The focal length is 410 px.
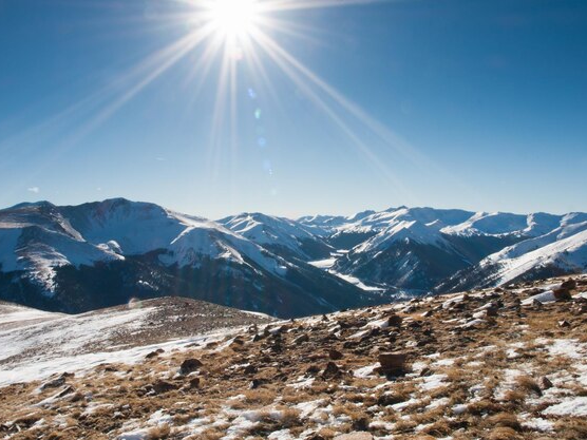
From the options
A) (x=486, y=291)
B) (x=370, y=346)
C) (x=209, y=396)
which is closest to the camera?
(x=209, y=396)

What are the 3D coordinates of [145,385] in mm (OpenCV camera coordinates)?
(-6705, 7499, 18281)

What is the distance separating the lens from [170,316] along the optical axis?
52711mm

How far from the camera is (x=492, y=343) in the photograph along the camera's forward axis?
50.7 ft

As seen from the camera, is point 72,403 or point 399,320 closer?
point 72,403

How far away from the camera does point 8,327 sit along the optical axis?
2445 inches

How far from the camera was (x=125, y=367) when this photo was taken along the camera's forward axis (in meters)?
24.4

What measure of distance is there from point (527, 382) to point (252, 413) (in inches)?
308

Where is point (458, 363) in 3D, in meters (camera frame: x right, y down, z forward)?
(5.54, 4.83, 13.75)

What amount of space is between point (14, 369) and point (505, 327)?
35.7m

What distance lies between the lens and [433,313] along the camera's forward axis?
23.0 m

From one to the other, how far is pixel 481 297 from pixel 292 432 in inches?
753

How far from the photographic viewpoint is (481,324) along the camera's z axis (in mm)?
18320

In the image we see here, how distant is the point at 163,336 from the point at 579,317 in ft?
121

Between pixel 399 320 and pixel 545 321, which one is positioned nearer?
pixel 545 321

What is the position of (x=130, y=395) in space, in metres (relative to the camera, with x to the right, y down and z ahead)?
(-6.82, 7.33, 16.89)

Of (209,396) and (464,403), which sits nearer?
(464,403)

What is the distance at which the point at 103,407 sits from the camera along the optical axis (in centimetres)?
1540

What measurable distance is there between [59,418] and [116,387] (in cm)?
363

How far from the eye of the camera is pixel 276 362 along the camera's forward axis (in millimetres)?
18985

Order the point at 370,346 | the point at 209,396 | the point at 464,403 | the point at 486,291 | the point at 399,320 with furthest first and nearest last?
1. the point at 486,291
2. the point at 399,320
3. the point at 370,346
4. the point at 209,396
5. the point at 464,403

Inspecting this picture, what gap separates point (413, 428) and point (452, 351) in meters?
6.20

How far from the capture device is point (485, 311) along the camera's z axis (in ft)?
66.7
